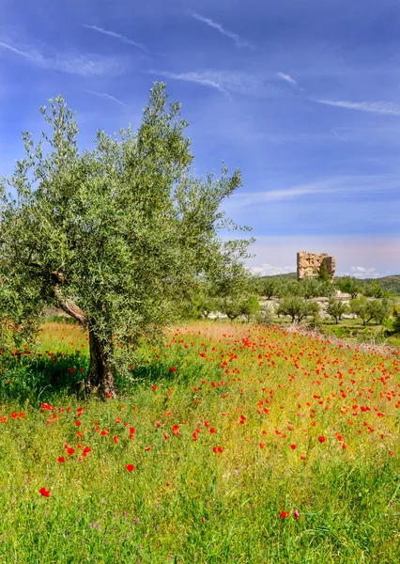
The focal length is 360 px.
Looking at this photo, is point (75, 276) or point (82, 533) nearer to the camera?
point (82, 533)

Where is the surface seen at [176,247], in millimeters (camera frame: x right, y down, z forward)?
(-572, -819, 8578)

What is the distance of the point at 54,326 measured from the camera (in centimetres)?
1681

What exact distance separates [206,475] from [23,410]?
14.3 ft

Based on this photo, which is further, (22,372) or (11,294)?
(22,372)

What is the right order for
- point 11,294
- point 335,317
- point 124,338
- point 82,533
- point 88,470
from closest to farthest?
point 82,533, point 88,470, point 11,294, point 124,338, point 335,317

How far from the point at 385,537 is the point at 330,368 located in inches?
341

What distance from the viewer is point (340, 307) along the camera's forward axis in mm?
61750

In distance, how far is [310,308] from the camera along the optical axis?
188 ft

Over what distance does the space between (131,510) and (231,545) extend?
51.1 inches

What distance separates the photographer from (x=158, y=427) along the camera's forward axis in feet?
22.0

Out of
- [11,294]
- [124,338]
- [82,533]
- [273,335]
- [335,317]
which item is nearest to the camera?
[82,533]

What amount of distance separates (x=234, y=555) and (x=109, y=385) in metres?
5.63

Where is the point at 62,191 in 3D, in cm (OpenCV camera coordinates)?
(-290, -191, 756)

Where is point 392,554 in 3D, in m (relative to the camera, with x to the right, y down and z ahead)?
(2.03, 2.86, 3.78)

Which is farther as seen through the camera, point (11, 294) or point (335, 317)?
point (335, 317)

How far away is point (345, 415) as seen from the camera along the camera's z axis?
8219 millimetres

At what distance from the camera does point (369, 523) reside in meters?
4.21

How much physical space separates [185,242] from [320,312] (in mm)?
65770

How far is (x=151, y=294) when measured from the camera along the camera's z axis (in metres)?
8.20

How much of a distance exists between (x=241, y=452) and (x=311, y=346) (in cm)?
1086

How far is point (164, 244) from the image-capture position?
7.98 m

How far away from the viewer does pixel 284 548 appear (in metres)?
3.86
